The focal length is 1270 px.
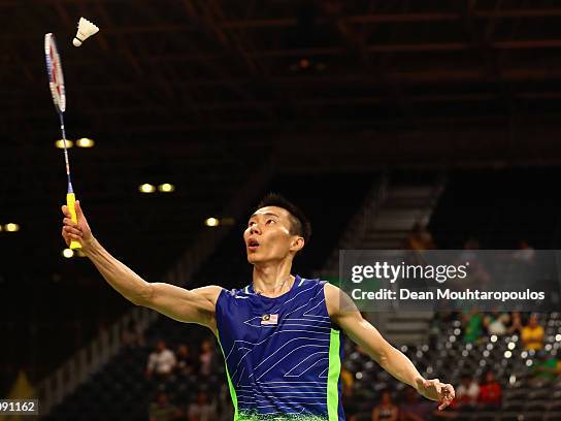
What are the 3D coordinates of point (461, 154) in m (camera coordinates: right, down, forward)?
(3.91, -1.22, 27.48)

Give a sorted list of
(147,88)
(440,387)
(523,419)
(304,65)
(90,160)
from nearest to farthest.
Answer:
(440,387), (523,419), (304,65), (147,88), (90,160)

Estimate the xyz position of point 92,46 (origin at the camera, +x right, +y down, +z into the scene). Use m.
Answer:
(-3.33, -2.90, 22.52)

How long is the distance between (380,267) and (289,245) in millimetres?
5220

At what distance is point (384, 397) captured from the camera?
56.3ft

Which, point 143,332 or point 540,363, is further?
point 143,332

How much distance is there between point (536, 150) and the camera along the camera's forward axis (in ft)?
88.6

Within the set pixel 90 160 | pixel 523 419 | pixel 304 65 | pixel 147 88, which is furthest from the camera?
pixel 90 160

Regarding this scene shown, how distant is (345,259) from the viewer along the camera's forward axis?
11.3 m

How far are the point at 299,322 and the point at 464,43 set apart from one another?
17.6 metres

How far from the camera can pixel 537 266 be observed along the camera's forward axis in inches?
429

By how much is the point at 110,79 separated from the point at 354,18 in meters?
6.17

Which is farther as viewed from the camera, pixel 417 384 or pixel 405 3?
pixel 405 3

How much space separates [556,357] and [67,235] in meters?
13.6

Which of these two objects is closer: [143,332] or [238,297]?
[238,297]

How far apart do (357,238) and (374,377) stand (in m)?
6.71

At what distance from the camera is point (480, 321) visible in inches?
736

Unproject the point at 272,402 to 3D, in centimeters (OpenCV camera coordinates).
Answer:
(-3, 78, 519)

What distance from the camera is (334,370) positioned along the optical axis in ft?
17.4

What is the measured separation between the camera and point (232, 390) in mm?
5364

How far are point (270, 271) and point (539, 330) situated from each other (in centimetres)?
1277

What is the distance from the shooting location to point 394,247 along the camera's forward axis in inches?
1007

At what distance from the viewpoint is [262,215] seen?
564cm
